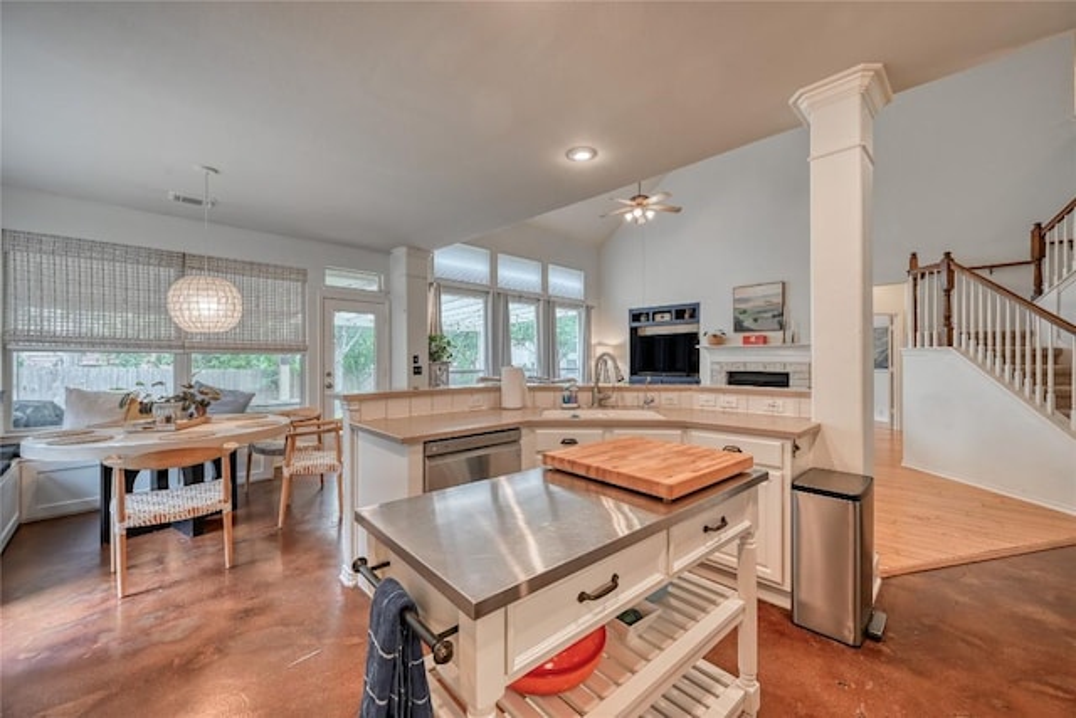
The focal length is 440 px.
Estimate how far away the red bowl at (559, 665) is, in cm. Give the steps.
Edge pixels: (512, 690), (606, 629)
Actual size ≈ 26.9 cm
Apparent size = √((606 - 512)² + (690 - 629)²) = 112 px
Distance from the camera = focal length × actual size / apparent size = 440 × 26.9 / 112 = 105.7 cm
